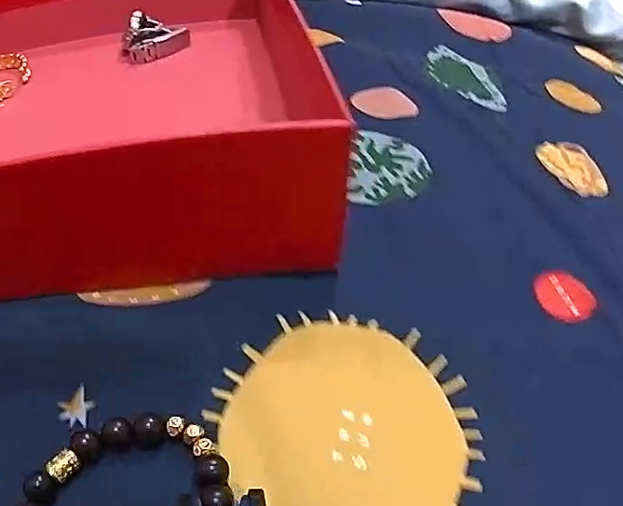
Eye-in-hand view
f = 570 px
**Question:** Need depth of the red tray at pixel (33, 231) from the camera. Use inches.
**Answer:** Approximately 5.7 in.

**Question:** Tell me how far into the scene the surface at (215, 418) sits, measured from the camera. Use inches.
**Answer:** Approximately 5.4 in.

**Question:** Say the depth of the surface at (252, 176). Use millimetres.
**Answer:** Approximately 146 mm.

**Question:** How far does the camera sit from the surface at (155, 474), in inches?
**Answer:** Approximately 4.9 in.

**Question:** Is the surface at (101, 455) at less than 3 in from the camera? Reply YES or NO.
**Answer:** NO.

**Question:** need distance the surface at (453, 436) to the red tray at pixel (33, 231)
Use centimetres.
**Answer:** Approximately 12.3 cm.

